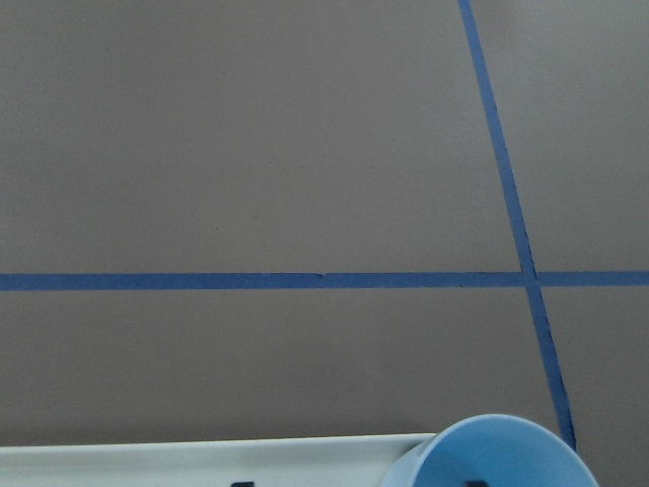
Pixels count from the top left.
Question: Based on this photo, what's the distance between the surface at [397, 334] and the surface at [538, 271]?
a. 10.4 cm
b. 16.2 cm
Answer: a

Question: Is it the surface at [397, 334] or the surface at [233, 112] that's closer to the camera?
a. the surface at [397, 334]
b. the surface at [233, 112]
Answer: a

Question: Compute the norm of the vector from the surface at [403, 197] to the surface at [162, 292].
a. 158.4 cm
b. 16.0 cm
c. 73.8 cm
d. 34.4 cm
Answer: b

Question: What's the additional depth of the surface at [410, 72] compared with the surface at [162, 292]?
a. 4.5 cm
b. 1.1 cm
c. 2.2 cm
d. 9.1 cm
Answer: d

Question: Now find how far the surface at [233, 112] is from the surface at [410, 72].
a. 13.7 cm
b. 6.4 cm
c. 3.0 cm
Answer: a

